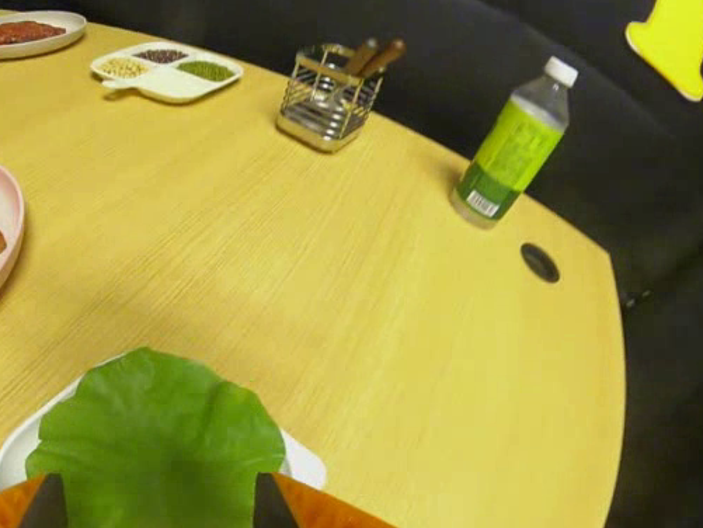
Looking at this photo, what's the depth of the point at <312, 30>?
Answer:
roughly 0.575 m
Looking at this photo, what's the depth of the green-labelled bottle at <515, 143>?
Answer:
roughly 0.404 m
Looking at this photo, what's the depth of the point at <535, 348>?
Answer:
roughly 0.380 m
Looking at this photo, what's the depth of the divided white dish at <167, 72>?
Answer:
roughly 0.469 m
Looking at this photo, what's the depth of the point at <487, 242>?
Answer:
roughly 0.463 m
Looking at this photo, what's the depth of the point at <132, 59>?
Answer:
roughly 0.472 m
